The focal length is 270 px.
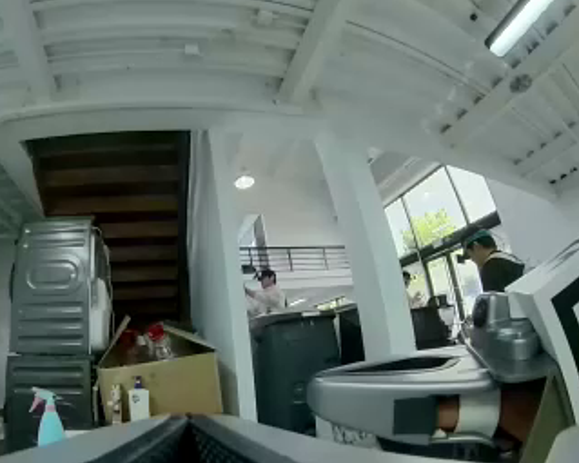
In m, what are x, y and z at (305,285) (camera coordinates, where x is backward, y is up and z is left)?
(-7.052, -1.349, -0.438)

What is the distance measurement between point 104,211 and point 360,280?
2023 mm

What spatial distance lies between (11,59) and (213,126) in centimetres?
140.2

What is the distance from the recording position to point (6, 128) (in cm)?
113.7

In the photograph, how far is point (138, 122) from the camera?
161.6 cm

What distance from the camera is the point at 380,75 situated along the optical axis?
214.9 centimetres

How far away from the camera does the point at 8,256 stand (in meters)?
2.244

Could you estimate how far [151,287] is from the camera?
261.0 cm

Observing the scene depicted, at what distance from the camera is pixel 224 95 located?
1793 mm

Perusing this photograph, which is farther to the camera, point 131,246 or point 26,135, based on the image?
point 131,246

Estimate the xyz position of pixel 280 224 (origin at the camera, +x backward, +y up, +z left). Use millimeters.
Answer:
(-7231, 187, 224)

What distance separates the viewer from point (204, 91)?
5.712ft

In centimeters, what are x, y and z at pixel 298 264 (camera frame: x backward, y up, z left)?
(-719.9, -82.1, -24.3)

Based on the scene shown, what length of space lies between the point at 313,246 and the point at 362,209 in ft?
18.902

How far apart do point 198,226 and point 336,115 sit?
56.39 inches

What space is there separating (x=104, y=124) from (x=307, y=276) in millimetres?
6198

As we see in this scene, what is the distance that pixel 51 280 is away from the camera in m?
1.076

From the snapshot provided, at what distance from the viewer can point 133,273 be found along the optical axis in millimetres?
2390

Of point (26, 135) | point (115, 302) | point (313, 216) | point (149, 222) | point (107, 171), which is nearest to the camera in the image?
point (26, 135)

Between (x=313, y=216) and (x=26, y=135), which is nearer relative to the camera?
(x=26, y=135)

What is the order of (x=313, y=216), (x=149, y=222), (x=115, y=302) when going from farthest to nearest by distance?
1. (x=313, y=216)
2. (x=115, y=302)
3. (x=149, y=222)

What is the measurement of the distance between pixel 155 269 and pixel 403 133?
267.9 cm

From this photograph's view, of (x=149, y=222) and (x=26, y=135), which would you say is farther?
(x=149, y=222)
